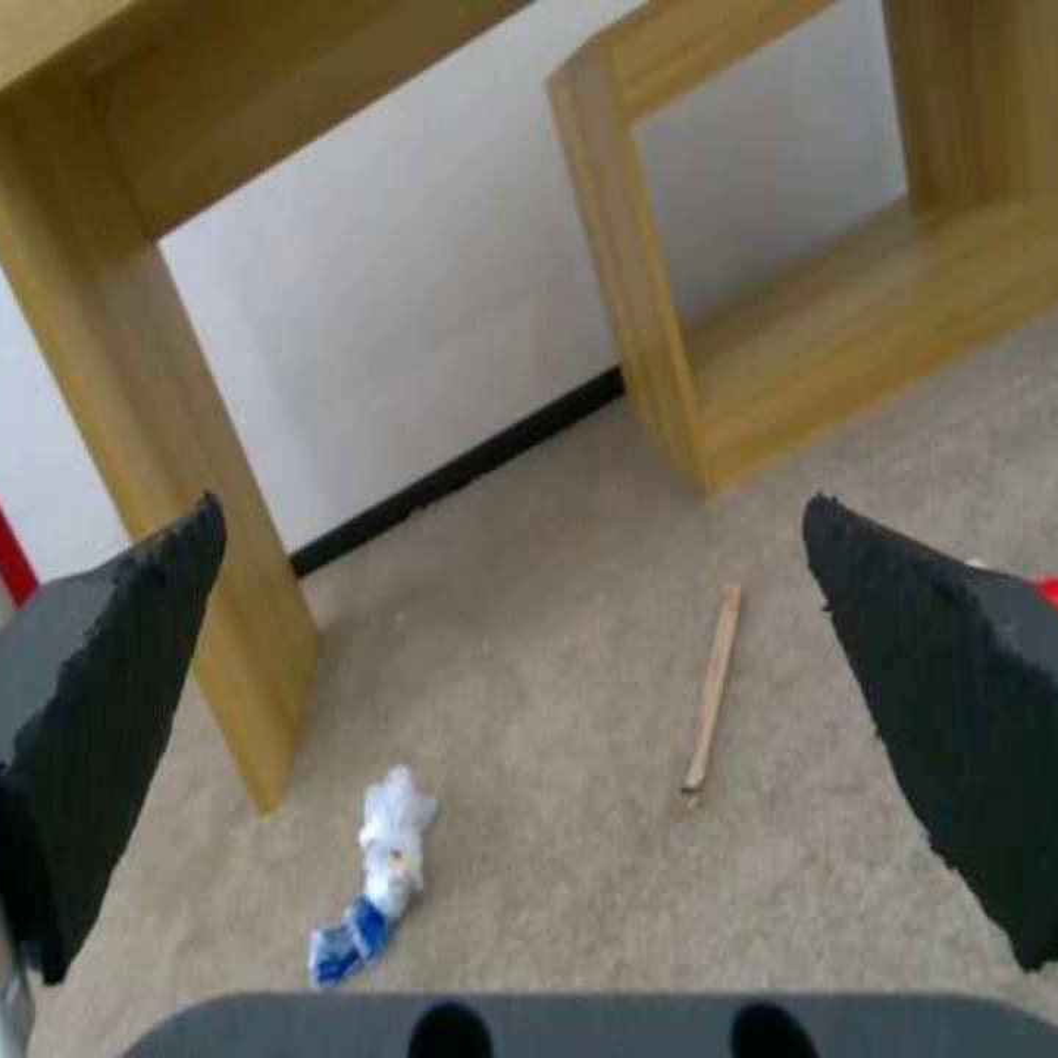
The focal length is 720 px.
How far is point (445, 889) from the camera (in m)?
0.699
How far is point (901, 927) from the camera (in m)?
0.479
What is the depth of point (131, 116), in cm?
103.6
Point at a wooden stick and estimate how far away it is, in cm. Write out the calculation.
Pixel: (720, 656)
Opposite edges: (689, 804), (736, 584)
Apparent size = √((736 - 689)² + (804 - 584)²) = 225 px
Actual size ≈ 23.7 cm
Depth = focal length · actual size / apparent size = 720 · 23.7 / 225 = 75.8 cm
